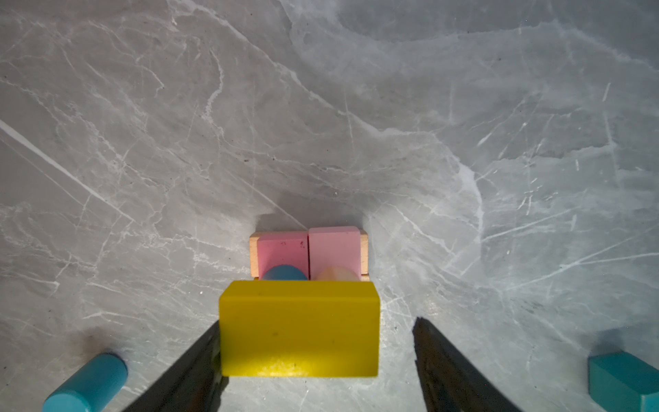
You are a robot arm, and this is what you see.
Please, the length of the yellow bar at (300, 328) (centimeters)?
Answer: 6 centimeters
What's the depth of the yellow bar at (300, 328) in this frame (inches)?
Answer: 3 inches
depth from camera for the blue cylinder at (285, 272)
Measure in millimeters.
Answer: 124 millimeters
